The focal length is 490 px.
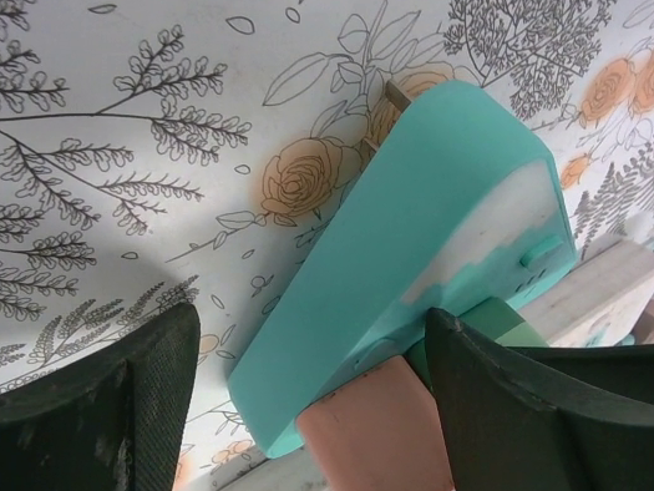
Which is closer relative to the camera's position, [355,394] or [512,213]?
[512,213]

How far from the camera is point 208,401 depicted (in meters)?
0.183

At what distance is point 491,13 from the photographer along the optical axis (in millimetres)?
149

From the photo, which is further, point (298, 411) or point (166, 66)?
point (298, 411)

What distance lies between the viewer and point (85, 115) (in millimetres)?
102

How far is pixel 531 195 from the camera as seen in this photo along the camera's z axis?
119 mm

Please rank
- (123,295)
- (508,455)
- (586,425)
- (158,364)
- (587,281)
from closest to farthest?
(586,425)
(508,455)
(158,364)
(123,295)
(587,281)

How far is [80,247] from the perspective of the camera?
0.118 meters

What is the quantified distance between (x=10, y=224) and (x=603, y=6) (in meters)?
0.199

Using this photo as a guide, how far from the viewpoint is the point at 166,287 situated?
0.460ft

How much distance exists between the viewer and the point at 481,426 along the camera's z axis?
99mm

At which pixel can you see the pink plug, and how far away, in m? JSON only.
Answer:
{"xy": [378, 454], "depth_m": 0.139}

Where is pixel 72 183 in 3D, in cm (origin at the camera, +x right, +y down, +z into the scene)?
(-5.8, -1.4, 10.8)

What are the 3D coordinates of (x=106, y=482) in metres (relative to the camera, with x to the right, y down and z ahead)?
(-0.038, 0.041, 0.081)

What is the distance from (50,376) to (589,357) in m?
0.142

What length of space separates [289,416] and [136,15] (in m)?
0.116

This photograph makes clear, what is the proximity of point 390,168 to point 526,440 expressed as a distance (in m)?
0.065

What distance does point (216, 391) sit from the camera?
182 mm
